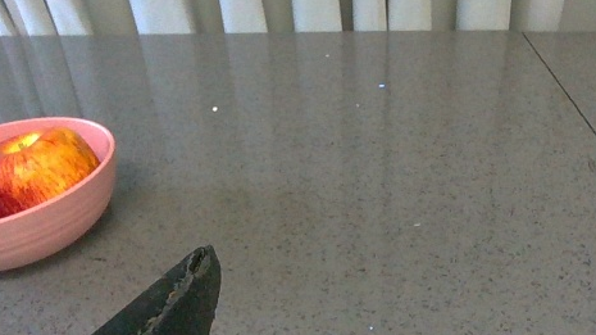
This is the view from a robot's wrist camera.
The lateral offset of the bowl at <35, 227> from the gripper fingertips is 19.9 cm left.
To be level with the bowl at <35, 227>, the gripper must still advance 14.9 cm.
